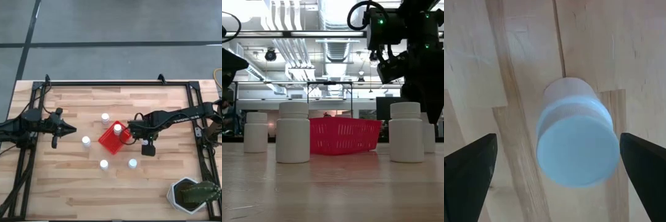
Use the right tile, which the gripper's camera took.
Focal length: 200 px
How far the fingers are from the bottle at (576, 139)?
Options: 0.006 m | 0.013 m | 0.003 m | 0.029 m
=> 0.029 m
